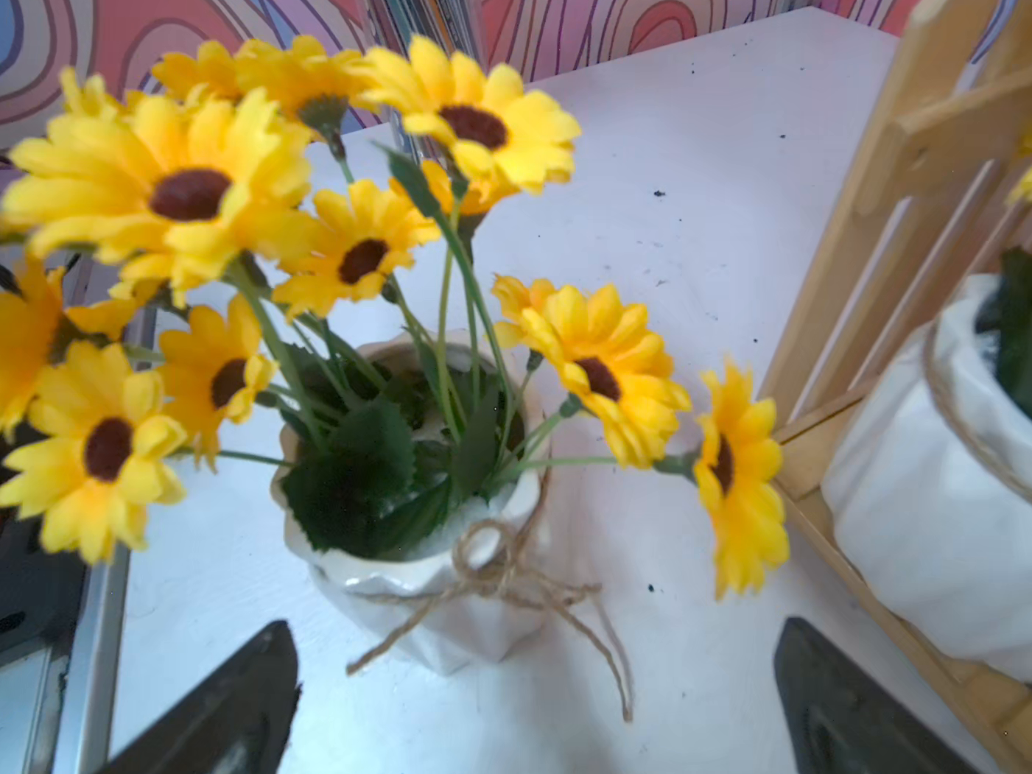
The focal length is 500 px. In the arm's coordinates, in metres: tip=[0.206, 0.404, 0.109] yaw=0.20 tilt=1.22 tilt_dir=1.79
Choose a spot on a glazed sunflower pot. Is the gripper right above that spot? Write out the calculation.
Glazed sunflower pot: at (473, 627)
Where the gripper would land: (553, 737)
Error right in the picture: about -0.023 m
Error up in the picture: about 0.019 m
Picture right, in the arm's axes = (cos(yaw), sin(yaw)) = (cos(0.20), sin(0.20)) = (0.980, 0.199)
Picture up, in the arm's axes = (-sin(yaw), cos(yaw)) = (-0.199, 0.980)
Move = error right * picture right + error up * picture up = -0.023 * (0.980, 0.199) + 0.019 * (-0.199, 0.980) = (-0.026, 0.014) m
Target = tip + move = (0.206, 0.404) + (-0.026, 0.014) = (0.180, 0.418) m
Length of the move = sqrt((-0.026)^2 + 0.014^2) = 0.030 m
Lined up (within 0.02 m)? 0.030 >= 0.02, so no
